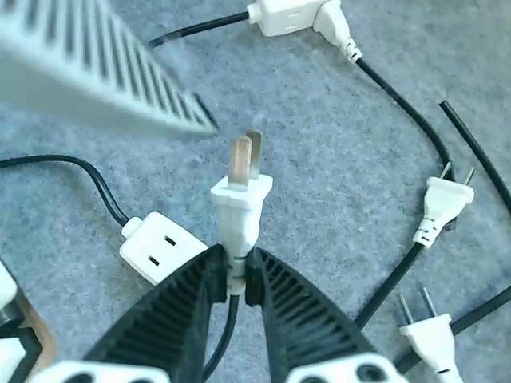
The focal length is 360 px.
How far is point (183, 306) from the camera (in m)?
0.096
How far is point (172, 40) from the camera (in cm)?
23.5
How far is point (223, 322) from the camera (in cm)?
18.3
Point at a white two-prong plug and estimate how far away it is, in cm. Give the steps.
Pixel: (429, 335)
Edges: (410, 341), (453, 333)
Apparent span = √((453 - 410)² + (341 - 333)²) = 44 px
Real span ≈ 2.0 cm
Depth = focal length · real span / apparent span = 360 · 2.0 / 44 = 16.4 cm
